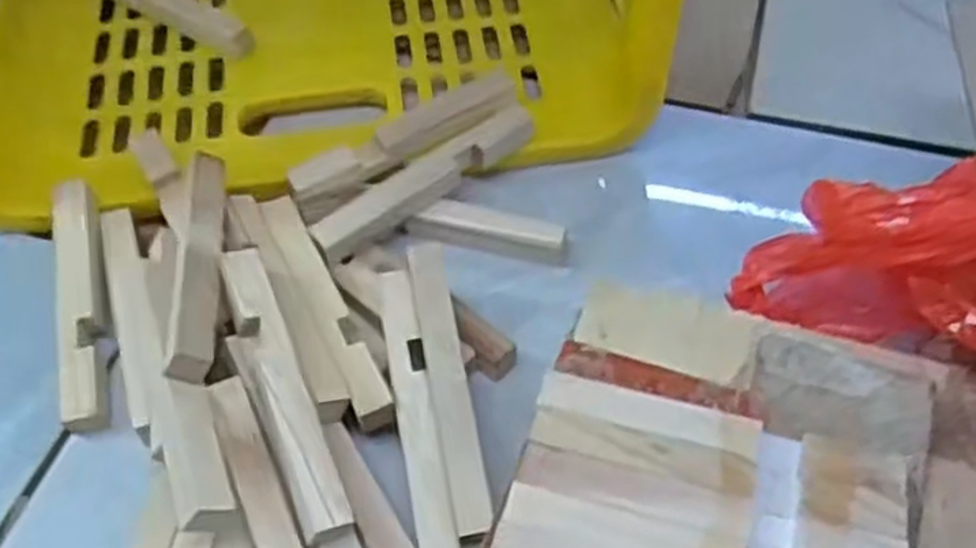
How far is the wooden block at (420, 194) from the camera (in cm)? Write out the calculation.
Edge pixels: (320, 247), (529, 114)
Actual size: about 14.2 cm
Apparent size = sqrt((529 - 320)^2 + (247 - 114)^2) = 248 px
Focal length: about 950 px
Depth = focal length * actual size / apparent size = 950 * 14.2 / 248 = 54.4 cm
